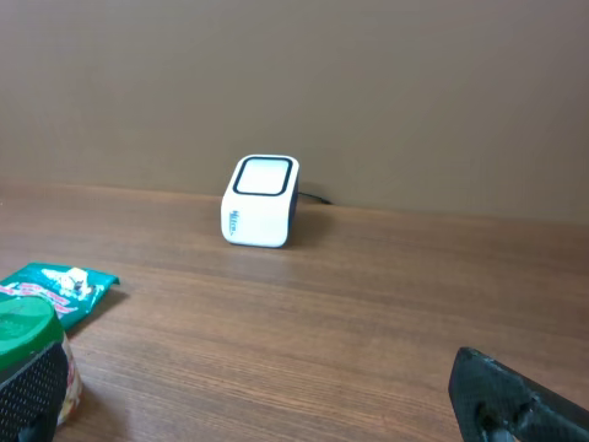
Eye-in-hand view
(1) If you stretched a string from the spot at pixel (464,300) straight to the spot at pixel (461,325), how long would it be in m? Number only.
Solution: 0.046
(2) Need to know if the spot at pixel (464,300) is further from the camera than the spot at pixel (91,424). True or false?
Solution: true
(3) What's the depth of the spot at pixel (351,410) in this frame in m? Number only.
Solution: 0.303
